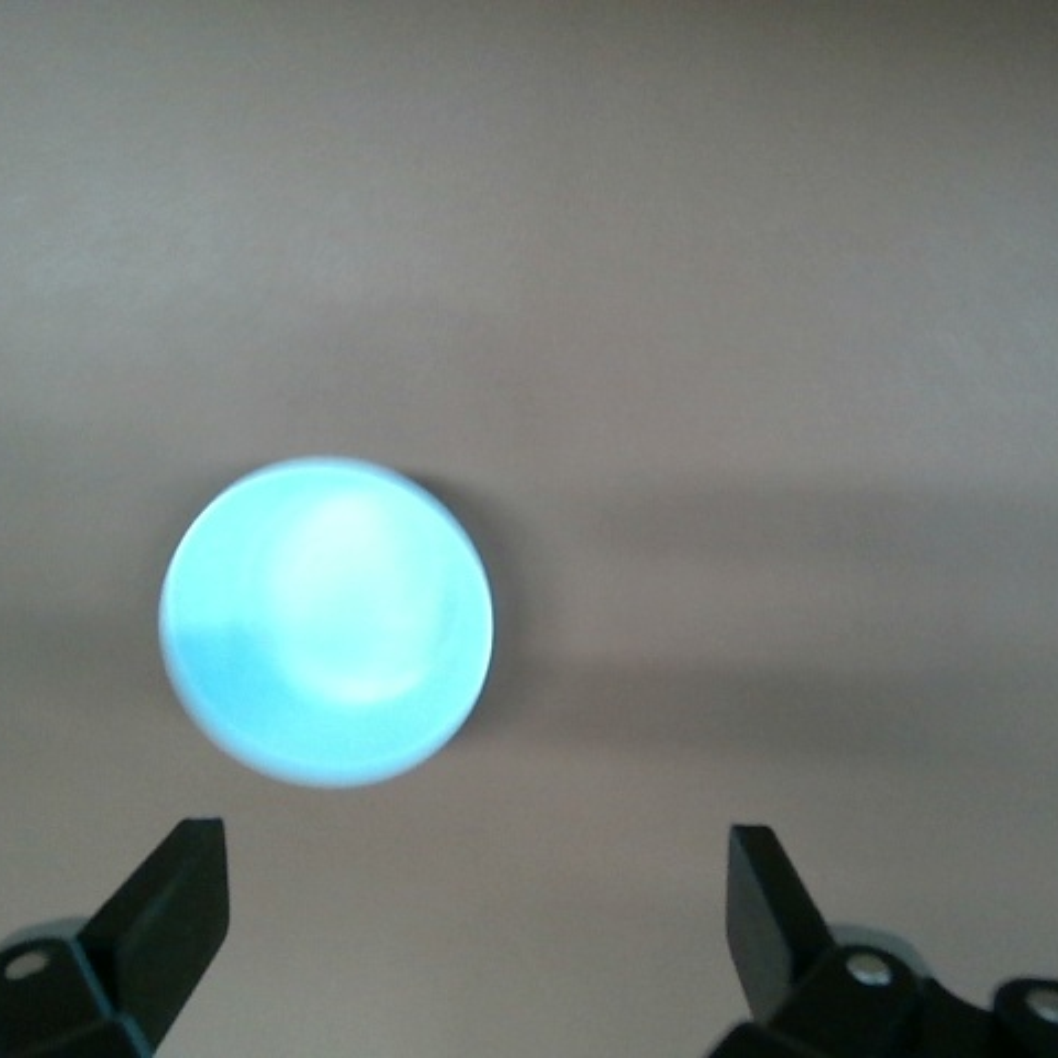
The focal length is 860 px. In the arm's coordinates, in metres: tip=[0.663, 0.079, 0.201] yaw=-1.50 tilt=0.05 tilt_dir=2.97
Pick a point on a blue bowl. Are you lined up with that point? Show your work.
Blue bowl: pixel (327, 620)
Where the gripper would land: (515, 604)
Offset right in the picture ≈ -0.075 m
Offset up in the picture ≈ -0.003 m
Picture right, in the arm's axes = (cos(yaw), sin(yaw)) = (cos(-1.50), sin(-1.50)) = (0.071, -0.997)
Picture up, in the arm's axes = (-sin(yaw), cos(yaw)) = (0.997, 0.071)
Move = offset right × picture right + offset up × picture up = -0.075 × (0.071, -0.997) + (-0.003) × (0.997, 0.071) = (-0.008, 0.075) m
New position = tip + move = (0.663, 0.079) + (-0.008, 0.075) = (0.655, 0.154) m
Distance to move = √((-0.008)² + 0.075²) = 0.075 m
Lined up (within 0.02 m)? 0.075 ≥ 0.02, so no
